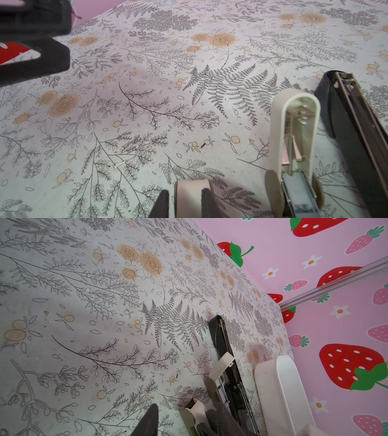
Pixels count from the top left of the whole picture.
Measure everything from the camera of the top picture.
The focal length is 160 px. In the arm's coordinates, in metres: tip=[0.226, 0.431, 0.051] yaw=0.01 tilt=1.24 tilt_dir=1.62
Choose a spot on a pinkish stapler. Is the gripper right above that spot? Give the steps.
Pinkish stapler: at (192, 216)
Spot straight below the gripper: (184, 204)
Error right in the picture ~ 0.005 m
Error up in the picture ~ -0.006 m
Picture right, in the arm's axes = (cos(yaw), sin(yaw)) = (cos(0.01), sin(0.01)) = (1.000, 0.010)
Picture up, in the arm's axes = (-sin(yaw), cos(yaw)) = (-0.010, 1.000)
Move = error right * picture right + error up * picture up = 0.005 * (1.000, 0.010) + (-0.006) * (-0.010, 1.000) = (0.005, -0.006) m
New position = tip + move = (0.226, 0.431) + (0.005, -0.006) = (0.231, 0.425) m
Length of the move = sqrt(0.005**2 + (-0.006)**2) = 0.008 m
Lined up (within 0.02 m)? 0.008 < 0.02, so yes
